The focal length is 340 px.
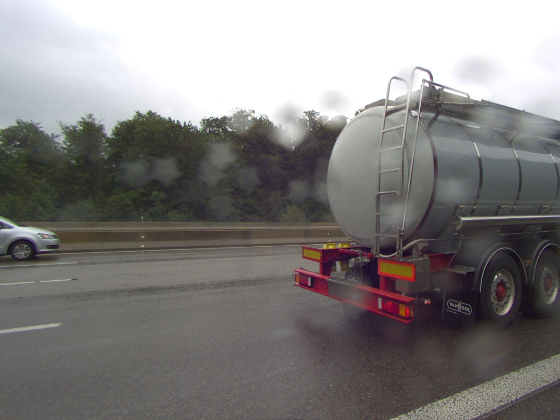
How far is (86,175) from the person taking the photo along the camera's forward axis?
69.8 m

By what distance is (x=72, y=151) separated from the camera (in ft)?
229

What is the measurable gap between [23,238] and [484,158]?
44.4ft

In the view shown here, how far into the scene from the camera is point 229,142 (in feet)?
228

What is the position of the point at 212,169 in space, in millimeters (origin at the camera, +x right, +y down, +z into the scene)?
(-12653, -7421, 66107)

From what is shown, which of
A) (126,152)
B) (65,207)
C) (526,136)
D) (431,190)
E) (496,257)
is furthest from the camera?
(126,152)

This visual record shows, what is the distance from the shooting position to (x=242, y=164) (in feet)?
256

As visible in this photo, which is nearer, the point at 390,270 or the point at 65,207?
the point at 390,270

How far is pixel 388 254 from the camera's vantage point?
3748 millimetres

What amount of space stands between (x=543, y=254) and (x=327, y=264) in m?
3.41

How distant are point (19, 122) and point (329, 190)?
8797 cm

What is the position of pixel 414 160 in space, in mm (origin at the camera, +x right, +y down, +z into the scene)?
(1604, -567, 4042)

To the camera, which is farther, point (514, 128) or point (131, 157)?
point (131, 157)

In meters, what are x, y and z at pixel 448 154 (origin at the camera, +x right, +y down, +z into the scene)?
(2.15, -0.68, 4.32)

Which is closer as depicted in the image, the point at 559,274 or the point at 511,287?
the point at 511,287

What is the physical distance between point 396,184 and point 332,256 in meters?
1.54

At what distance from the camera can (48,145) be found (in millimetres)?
78175

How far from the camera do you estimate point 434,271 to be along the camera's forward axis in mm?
4404

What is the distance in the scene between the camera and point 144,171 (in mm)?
68130

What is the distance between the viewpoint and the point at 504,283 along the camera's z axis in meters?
4.52

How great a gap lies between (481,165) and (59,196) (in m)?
75.6

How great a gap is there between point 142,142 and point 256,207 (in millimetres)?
24811

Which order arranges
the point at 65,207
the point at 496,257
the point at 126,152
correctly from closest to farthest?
the point at 496,257
the point at 65,207
the point at 126,152
